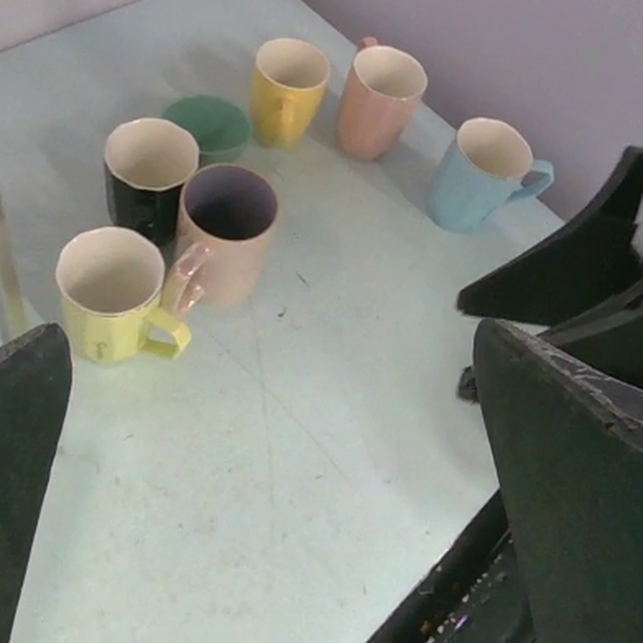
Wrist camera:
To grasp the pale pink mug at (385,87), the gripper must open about 8 centimetres.
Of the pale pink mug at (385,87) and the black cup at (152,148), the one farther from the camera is the pale pink mug.
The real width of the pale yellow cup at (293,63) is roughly 7 centimetres.
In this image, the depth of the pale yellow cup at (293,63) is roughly 77 centimetres.
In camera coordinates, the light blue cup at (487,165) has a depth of 74 centimetres.
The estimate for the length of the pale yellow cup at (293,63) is 12 centimetres.
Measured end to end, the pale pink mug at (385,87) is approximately 13 centimetres.
